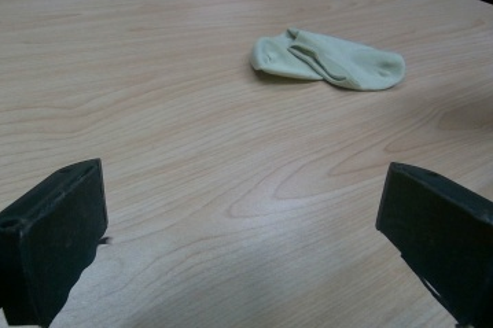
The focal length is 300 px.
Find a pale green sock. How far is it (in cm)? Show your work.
Location: (304, 55)
Edge pixels: (255, 46), (403, 73)
Apparent size = √((403 − 255)² + (73 − 46)²) = 150 px
Physical size ≈ 12.8 cm
Depth = focal length × physical size / apparent size = 300 × 12.8 / 150 = 25.6 cm
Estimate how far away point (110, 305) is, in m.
0.12
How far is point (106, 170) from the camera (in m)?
0.16
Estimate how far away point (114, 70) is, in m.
0.24
